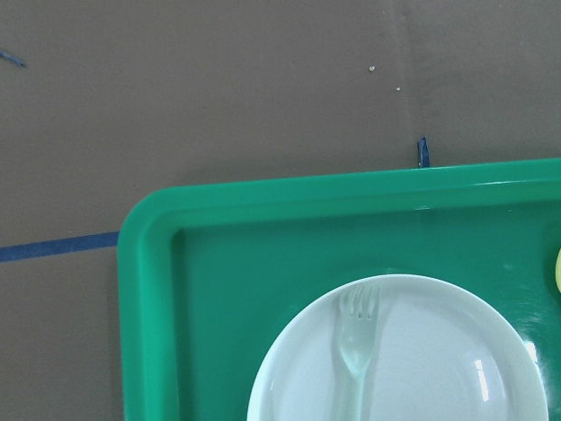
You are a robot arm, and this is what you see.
Input: Measure point (551, 127) to point (70, 268), straight line. Report lengths in mm. No need to be exact.
Output: 347 mm
Input: So how far away from us is point (522, 210) in this picture? Report lengths in mm. No need to be exact.
Output: 286 mm
Input: Which is at a greater distance from the camera, point (424, 188) or point (551, 127)?
Output: point (551, 127)
